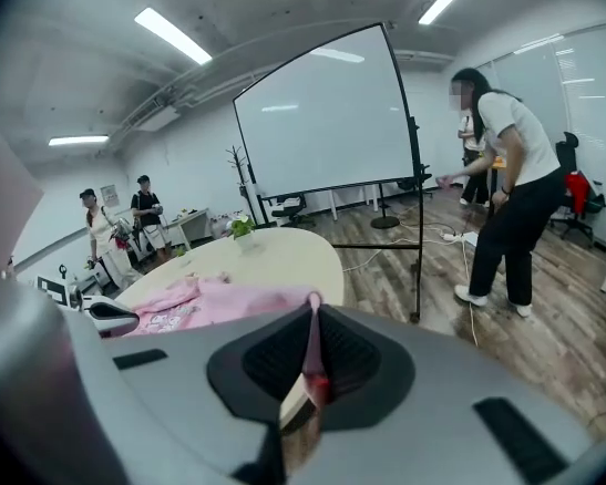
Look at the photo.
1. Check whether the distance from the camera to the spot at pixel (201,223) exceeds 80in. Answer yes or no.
Yes.
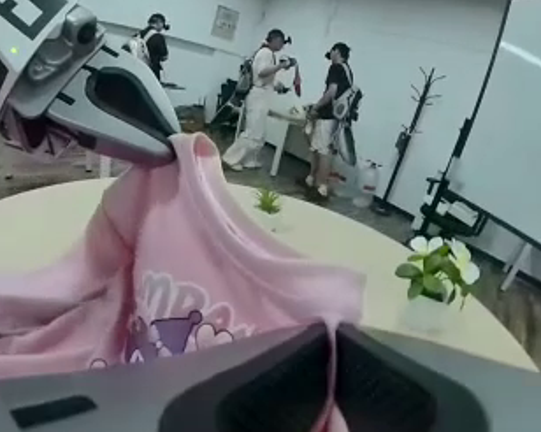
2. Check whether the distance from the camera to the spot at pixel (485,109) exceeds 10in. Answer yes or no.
Yes.
